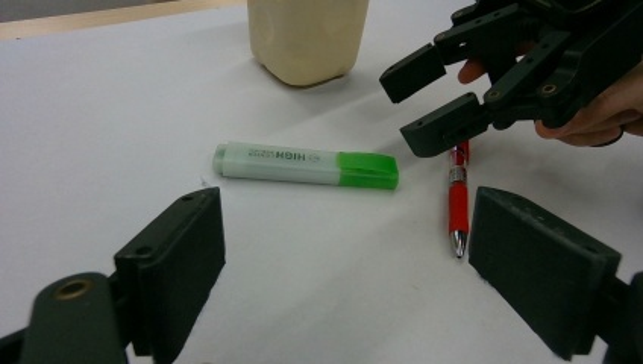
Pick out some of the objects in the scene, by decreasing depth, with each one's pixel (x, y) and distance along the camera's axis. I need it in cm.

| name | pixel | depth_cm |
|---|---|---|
| beige plastic container | [304, 43] | 26.0 |
| red pen | [460, 155] | 24.5 |
| green highlighter | [231, 160] | 20.9 |

